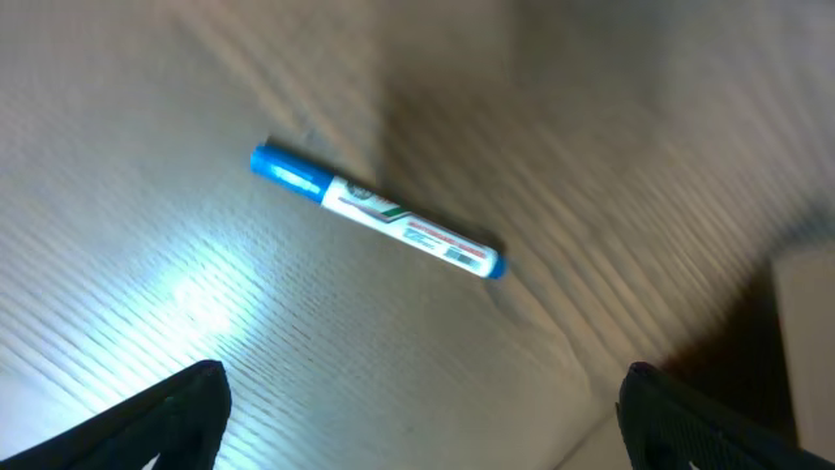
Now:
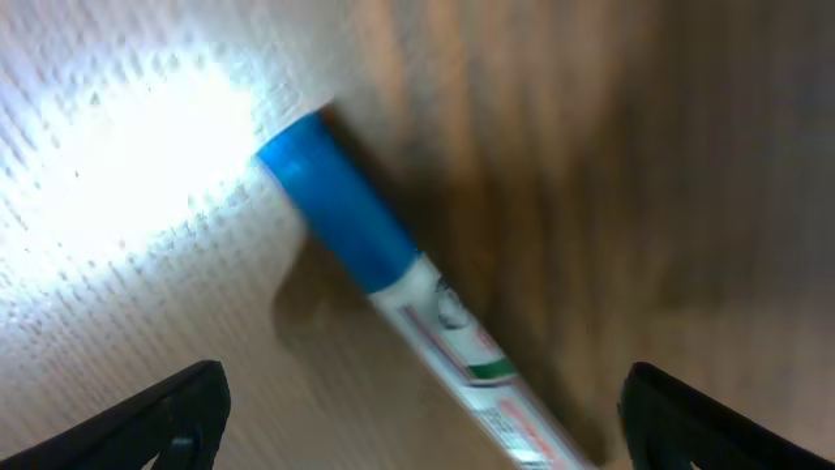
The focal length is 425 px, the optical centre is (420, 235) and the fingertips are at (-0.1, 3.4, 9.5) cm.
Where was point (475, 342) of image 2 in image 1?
[379, 202]
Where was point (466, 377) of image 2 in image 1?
[382, 219]
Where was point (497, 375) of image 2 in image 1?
[400, 213]
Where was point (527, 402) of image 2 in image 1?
[424, 222]
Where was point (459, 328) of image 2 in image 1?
[368, 198]
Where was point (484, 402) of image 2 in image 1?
[402, 228]
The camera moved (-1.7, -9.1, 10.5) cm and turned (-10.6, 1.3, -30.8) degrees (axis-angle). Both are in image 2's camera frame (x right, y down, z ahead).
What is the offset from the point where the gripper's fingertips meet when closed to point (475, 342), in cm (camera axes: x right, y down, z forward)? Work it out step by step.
In image 1: (379, 202)
Lens distortion: small
Corrected for the turn = (379, 202) rotated by (10.6, -1.3, 30.8) degrees = (413, 105)
Parallax in y = 105 - 342 = -237 px
Pixels from centre = 105 - 235 = -130 px
Depth = (focal length × move down - pixels from centre × move ahead) / parallax = (425 × (-9.1) - (-130) × 10.5) / (-237) = (-3867.5 - (-1365)) / (-237) = -2502.5 / (-237) = 10.6 cm
Right of the camera = (x - centre x) × depth / focal length = (475 - 420) × 10.6 / 425 = 1.4 cm
Down from the camera = (y - centre y) × depth / focal length = (342 - 235) × 10.6 / 425 = 2.7 cm
Offset = (right, down, depth) - fingertips = (1.4, 2.7, 10.6) - (-0.1, 3.4, 9.5) = (1.5, -0.7, 1.1) cm
Is that point where the fingertips would close? maybe
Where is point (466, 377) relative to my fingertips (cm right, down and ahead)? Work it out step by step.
In image 1: (382, 219)
Lens distortion: small
Corrected for the turn = (382, 219) rotated by (10.6, -1.3, 30.8) degrees = (407, 122)
Parallax in y = 122 - 377 = -255 px
Pixels from centre = 122 - 235 = -113 px
Depth = (focal length × move down - pixels from centre × move ahead) / parallax = (425 × (-9.1) - (-113) × 10.5) / (-255) = (-3867.5 - (-1186.5)) / (-255) = -2681 / (-255) = 10.5 cm
Right of the camera = (x - centre x) × depth / focal length = (466 - 420) × 10.5 / 425 = 1.1 cm
Down from the camera = (y - centre y) × depth / focal length = (377 - 235) × 10.5 / 425 = 3.5 cm
Offset = (right, down, depth) - fingertips = (1.1, 3.5, 10.5) - (-0.1, 3.4, 9.5) = (1.2, 0.1, 1.0) cm
Is that point where the fingertips would close? maybe
